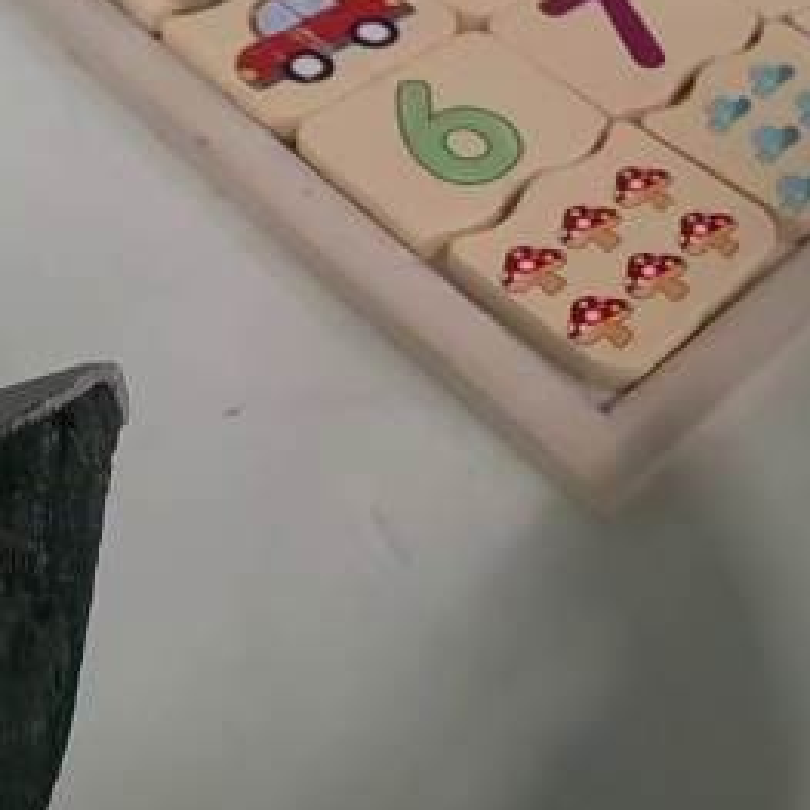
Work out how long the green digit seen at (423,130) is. close to 0.7 in
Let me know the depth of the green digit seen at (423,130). I'd estimate 6.3 in.
